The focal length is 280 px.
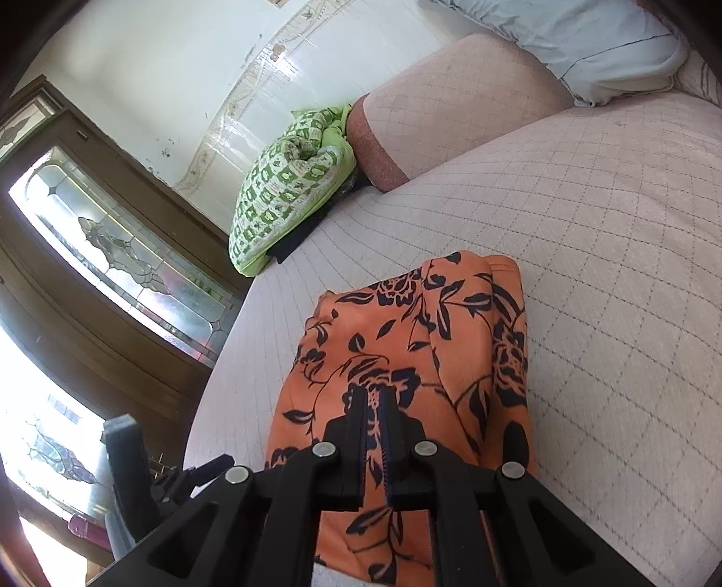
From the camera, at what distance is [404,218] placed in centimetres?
47.5

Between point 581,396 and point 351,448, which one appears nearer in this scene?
point 351,448

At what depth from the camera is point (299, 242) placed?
0.76 metres

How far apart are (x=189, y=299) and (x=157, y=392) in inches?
16.82

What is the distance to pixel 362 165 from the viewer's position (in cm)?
65.4

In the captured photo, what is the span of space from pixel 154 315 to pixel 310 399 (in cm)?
106.0

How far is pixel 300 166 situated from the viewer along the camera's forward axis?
0.55 metres

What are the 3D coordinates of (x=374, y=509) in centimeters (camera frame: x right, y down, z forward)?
(0.7, 12.4, 12.8)

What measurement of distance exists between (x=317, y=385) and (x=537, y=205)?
0.31 m

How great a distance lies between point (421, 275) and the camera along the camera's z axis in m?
0.23

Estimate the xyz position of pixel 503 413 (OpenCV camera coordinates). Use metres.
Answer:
(0.079, 0.065, 0.131)

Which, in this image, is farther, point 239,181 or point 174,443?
point 239,181

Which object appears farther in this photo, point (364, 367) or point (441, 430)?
point (364, 367)

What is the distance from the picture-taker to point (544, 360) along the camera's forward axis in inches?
6.77

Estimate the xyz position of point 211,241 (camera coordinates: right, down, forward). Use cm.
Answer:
(-72.2, -26.6, 121.7)

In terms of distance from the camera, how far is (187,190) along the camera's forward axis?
3.753ft

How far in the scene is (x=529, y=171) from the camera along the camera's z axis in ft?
1.03

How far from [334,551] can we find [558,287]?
269 mm

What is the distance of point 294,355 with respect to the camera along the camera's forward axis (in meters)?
0.43

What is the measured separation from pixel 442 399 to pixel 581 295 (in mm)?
149

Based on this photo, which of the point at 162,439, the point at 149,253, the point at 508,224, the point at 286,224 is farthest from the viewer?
the point at 149,253

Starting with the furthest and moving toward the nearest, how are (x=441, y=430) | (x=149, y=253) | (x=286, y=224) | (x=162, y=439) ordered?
(x=149, y=253), (x=162, y=439), (x=286, y=224), (x=441, y=430)

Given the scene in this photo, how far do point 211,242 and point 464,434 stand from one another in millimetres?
1374
